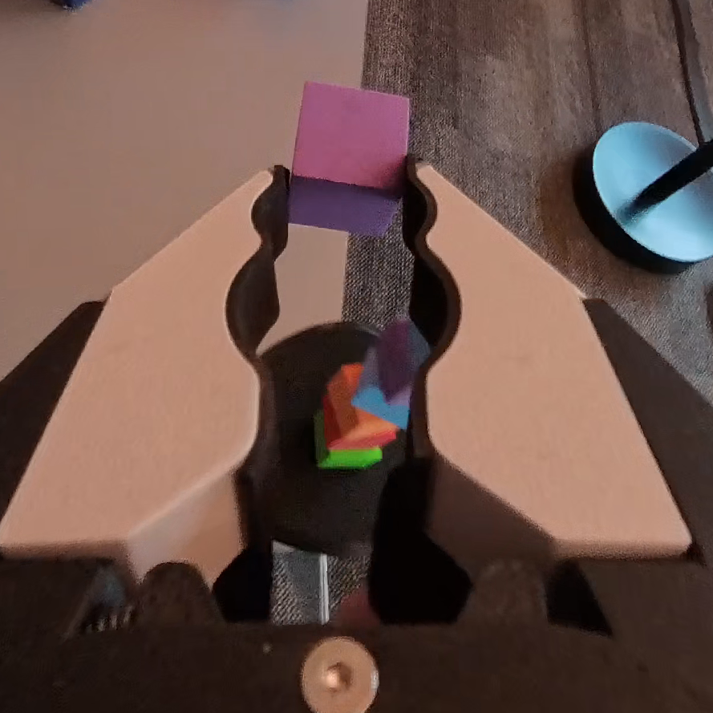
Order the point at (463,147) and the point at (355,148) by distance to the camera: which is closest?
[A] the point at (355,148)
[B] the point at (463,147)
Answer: A
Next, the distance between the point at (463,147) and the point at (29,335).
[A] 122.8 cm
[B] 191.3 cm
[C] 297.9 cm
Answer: A
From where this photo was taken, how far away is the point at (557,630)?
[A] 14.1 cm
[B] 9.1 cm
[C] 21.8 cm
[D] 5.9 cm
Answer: D
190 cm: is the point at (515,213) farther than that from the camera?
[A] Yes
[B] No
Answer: B
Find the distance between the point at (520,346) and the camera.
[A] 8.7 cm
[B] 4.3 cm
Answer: A
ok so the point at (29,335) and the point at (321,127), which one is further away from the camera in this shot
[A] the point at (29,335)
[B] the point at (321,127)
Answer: A
